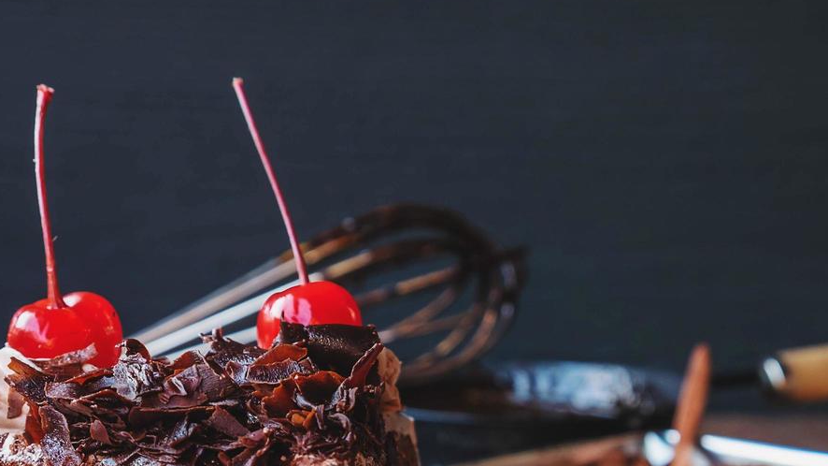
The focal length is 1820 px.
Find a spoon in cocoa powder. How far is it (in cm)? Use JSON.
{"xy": [691, 416], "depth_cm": 51.2}
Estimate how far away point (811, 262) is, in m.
0.752
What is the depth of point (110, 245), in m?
0.723
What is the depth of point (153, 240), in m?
0.725
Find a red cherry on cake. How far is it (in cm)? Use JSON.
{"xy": [60, 311], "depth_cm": 35.1}
